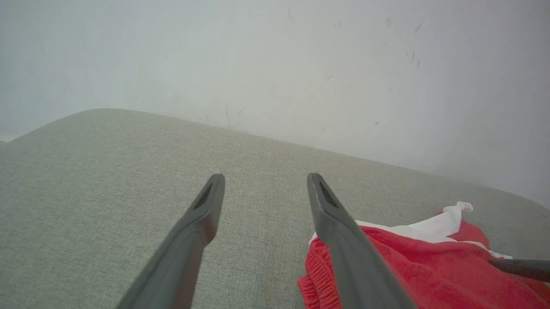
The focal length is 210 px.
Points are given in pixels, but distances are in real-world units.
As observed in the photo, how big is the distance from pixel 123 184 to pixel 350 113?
505 millimetres

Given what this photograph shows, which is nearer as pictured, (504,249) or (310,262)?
(310,262)

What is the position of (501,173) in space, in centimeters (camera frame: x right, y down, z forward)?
(65.5, 2.8, 57.7)

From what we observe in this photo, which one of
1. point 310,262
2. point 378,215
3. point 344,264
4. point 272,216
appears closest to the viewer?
point 344,264

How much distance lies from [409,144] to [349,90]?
23.1cm

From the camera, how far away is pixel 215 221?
8.6cm

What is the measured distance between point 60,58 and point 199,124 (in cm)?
50.1

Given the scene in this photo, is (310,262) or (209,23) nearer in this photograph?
(310,262)

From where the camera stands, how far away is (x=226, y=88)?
550 mm

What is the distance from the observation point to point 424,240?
24.0 cm

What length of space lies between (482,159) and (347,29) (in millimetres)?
519

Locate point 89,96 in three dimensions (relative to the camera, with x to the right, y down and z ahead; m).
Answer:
(-0.559, -0.201, 0.613)

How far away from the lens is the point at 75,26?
0.504 metres

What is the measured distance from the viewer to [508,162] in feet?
1.831

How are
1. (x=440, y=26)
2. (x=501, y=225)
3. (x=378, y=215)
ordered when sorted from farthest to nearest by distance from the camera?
(x=440, y=26)
(x=501, y=225)
(x=378, y=215)

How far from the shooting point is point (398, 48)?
0.452 metres

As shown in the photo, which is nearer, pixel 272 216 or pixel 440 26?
pixel 272 216

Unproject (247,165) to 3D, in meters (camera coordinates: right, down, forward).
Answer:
(-0.043, 0.002, 0.329)

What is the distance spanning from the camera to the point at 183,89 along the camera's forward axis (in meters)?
0.567

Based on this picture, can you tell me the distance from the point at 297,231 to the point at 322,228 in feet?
0.528

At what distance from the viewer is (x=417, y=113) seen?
52.1 centimetres

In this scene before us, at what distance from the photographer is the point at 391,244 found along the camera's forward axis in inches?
8.54

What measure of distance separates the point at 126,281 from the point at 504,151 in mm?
846
